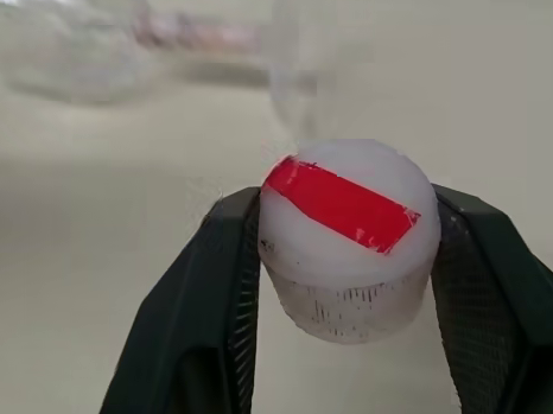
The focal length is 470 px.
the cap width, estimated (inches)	1.2
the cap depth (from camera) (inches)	3.0
